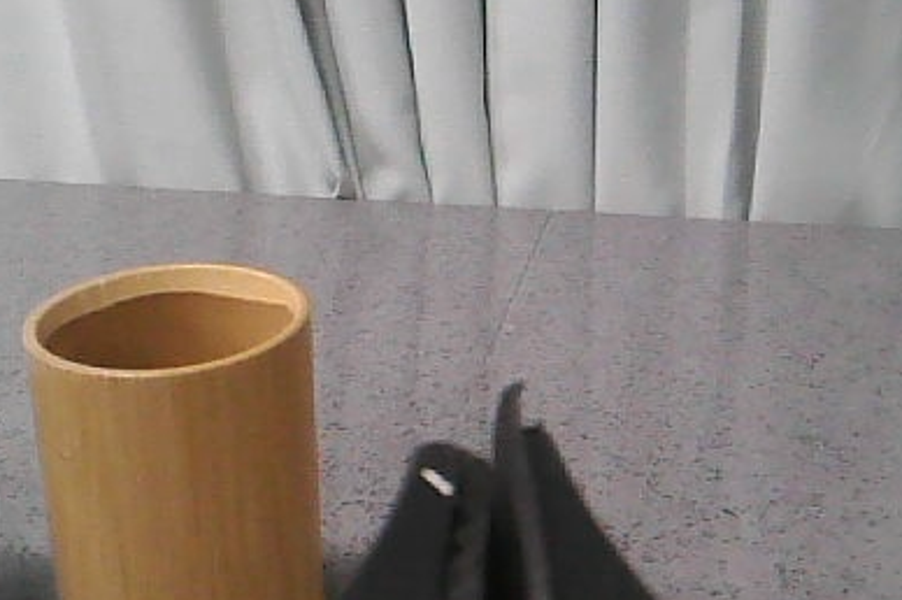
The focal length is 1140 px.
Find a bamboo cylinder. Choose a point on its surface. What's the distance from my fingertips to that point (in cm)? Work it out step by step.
Where the fingertips would meet: pixel (493, 527), depth ≈ 11.7 cm
Bamboo cylinder: pixel (170, 373), depth ≈ 31.5 cm
Ahead = object depth - fingertip depth = 31.5 - 11.7 = 19.8 cm
Right of the fingertips ≈ -8.3 cm
Down from the fingertips ≈ 1.2 cm
Straight-line distance = √(ahead² + right² + down²) = √(19.8² + (-8.3)² + 1.2²) = 21.5 cm
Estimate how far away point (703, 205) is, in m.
0.807
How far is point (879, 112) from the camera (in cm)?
76.3
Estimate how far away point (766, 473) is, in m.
0.492
